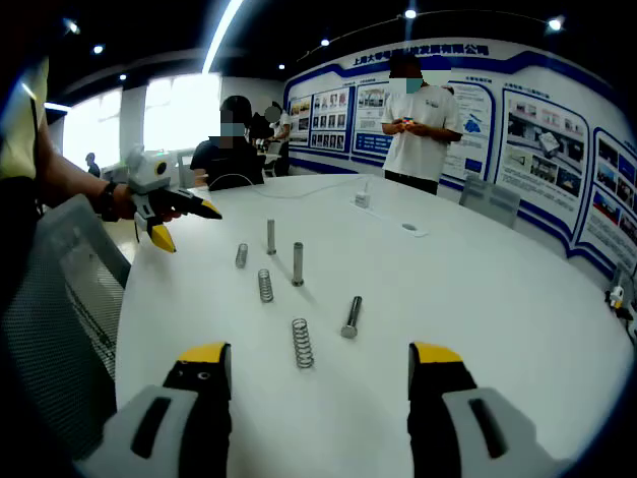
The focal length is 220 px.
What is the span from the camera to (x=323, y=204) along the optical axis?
2.000 ft

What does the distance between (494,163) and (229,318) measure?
7.354 feet

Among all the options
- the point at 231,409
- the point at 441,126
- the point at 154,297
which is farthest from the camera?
the point at 441,126

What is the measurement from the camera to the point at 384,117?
1.29 metres

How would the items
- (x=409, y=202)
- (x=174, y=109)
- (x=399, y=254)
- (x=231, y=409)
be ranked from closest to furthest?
(x=231, y=409) < (x=399, y=254) < (x=409, y=202) < (x=174, y=109)

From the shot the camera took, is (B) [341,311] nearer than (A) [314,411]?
No

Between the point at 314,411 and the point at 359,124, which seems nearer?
the point at 314,411

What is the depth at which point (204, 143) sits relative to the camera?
916 mm

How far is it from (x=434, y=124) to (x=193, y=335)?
1.42 metres

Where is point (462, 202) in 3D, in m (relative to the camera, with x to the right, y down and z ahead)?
(0.989, -0.256, 1.217)

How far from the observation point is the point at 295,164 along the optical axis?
454.6 cm

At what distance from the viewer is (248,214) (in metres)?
0.51

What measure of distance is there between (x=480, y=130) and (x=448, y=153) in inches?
17.68

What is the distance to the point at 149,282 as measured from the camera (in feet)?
0.79

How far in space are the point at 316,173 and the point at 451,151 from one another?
2.63 m

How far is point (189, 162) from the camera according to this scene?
127.2cm

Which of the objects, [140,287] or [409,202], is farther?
[409,202]

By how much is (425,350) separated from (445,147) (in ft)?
4.54

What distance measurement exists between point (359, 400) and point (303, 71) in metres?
4.98

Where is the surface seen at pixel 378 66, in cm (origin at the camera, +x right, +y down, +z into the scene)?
(79.9, -234.3, 211.8)

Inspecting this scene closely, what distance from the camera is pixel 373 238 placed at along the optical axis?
0.43 m

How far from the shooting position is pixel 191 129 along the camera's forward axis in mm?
3515

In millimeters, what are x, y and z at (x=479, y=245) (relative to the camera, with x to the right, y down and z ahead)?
(420, 14, 446)
